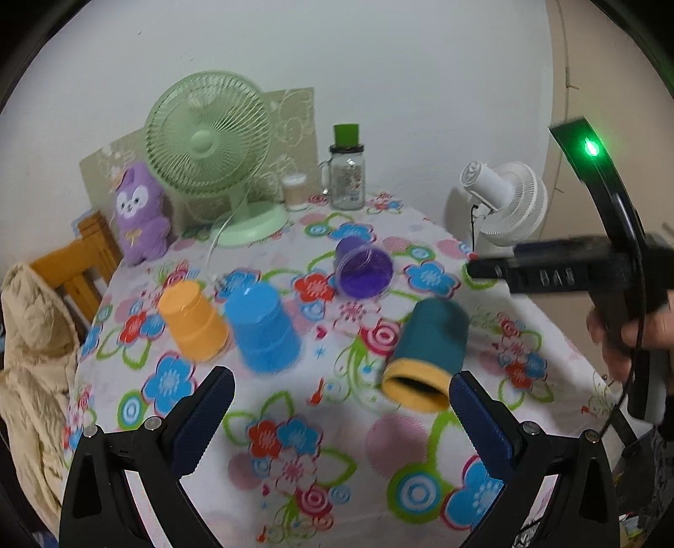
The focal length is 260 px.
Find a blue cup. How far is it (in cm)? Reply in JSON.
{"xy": [263, 327], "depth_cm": 21.4}
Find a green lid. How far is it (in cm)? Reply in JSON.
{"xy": [346, 135], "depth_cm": 44.2}
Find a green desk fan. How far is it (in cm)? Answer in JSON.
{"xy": [215, 156], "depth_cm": 31.2}
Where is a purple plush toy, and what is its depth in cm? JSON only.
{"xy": [141, 215], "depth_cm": 39.8}
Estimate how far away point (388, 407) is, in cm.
22.2
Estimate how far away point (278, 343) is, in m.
0.233
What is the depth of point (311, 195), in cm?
62.1
